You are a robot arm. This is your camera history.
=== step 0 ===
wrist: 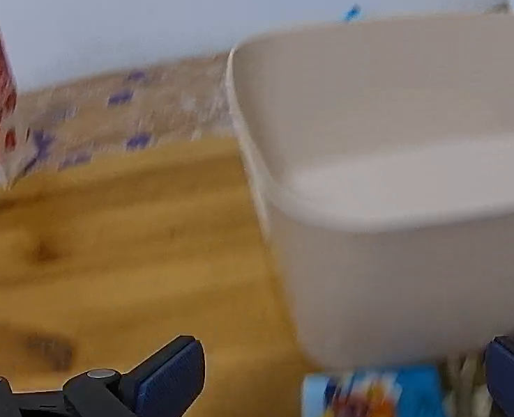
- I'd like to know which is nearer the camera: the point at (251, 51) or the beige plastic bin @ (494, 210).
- the beige plastic bin @ (494, 210)
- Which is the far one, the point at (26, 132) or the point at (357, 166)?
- the point at (26, 132)
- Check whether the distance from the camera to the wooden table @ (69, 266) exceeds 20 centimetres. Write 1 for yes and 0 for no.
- 1
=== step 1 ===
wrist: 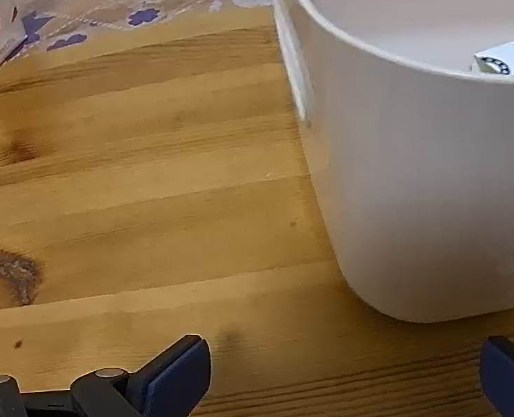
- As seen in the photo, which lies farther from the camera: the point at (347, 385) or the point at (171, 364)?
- the point at (347, 385)
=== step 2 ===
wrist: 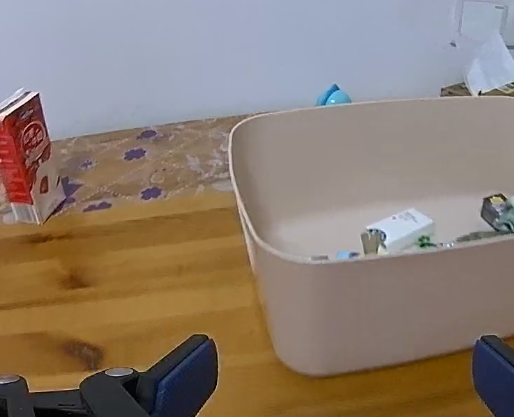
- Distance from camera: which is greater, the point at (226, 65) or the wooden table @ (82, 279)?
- the point at (226, 65)
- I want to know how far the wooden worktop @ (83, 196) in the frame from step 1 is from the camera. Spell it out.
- twenty-five centimetres
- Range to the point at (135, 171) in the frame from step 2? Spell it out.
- sixty centimetres
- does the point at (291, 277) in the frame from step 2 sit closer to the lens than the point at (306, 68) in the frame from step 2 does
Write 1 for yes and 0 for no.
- 1
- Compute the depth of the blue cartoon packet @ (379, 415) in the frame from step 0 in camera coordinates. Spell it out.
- twenty-one centimetres
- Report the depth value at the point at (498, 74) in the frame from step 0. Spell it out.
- thirty-five centimetres
